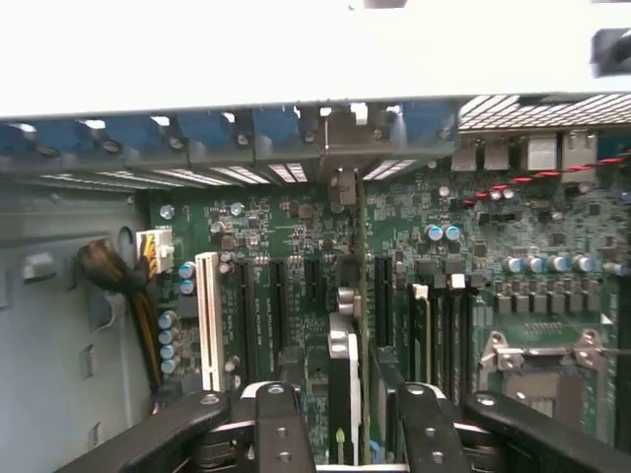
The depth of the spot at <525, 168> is 20 cm.
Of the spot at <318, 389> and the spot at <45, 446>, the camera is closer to the spot at <45, 446>.
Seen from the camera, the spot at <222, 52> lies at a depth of 8 cm.
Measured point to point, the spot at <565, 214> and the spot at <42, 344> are 27 cm apart.
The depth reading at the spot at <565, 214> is 23 cm.
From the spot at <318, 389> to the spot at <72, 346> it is 13 cm.
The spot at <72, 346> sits 17 cm from the camera.
